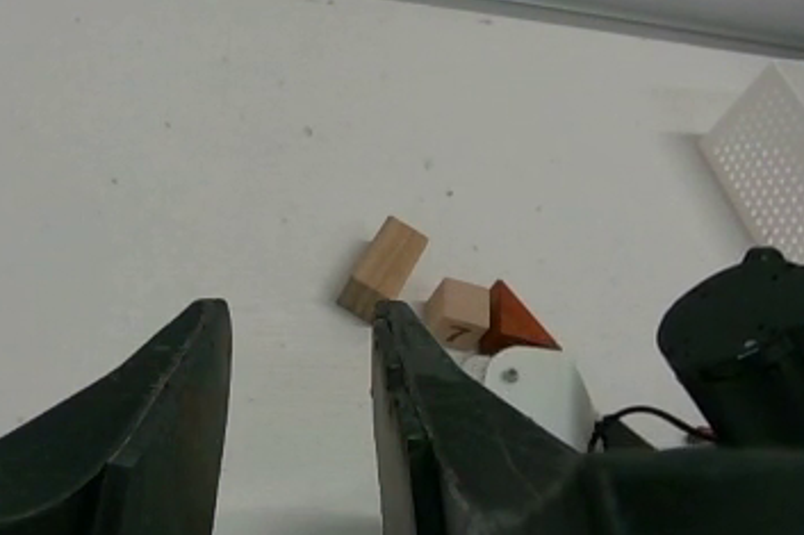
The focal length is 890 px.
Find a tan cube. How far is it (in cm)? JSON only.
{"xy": [458, 308], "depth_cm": 52.1}
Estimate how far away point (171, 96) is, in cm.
59.6
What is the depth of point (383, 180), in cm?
60.5
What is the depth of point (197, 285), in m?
0.512
